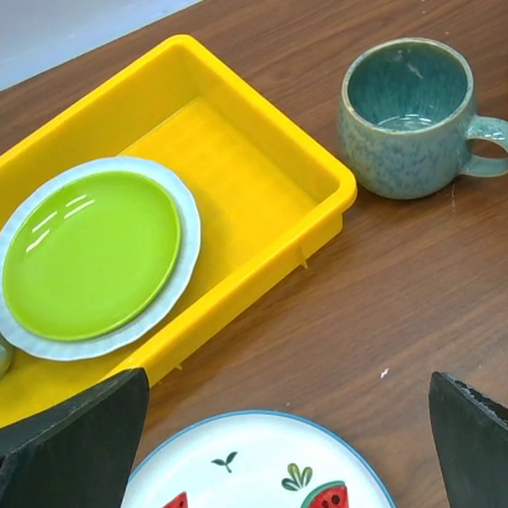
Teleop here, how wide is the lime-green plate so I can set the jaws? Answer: ~15 centimeters.
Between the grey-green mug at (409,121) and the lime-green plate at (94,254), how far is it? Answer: ~29 centimeters.
